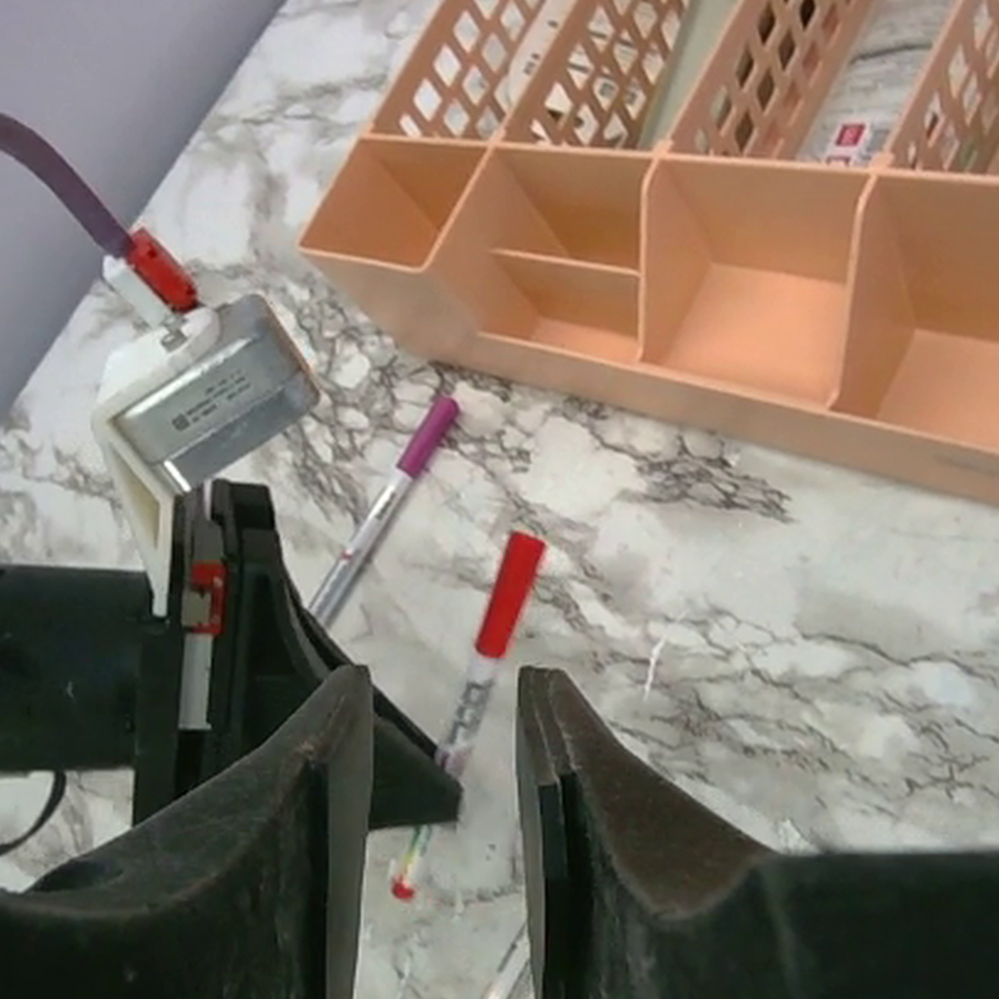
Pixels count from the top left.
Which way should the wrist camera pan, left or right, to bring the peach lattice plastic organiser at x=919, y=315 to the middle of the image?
right

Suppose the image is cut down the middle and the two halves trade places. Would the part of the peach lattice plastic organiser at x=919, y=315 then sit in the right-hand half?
no

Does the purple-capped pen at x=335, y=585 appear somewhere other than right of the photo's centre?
yes

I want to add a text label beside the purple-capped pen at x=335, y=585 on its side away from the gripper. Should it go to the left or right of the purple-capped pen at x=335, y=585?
left

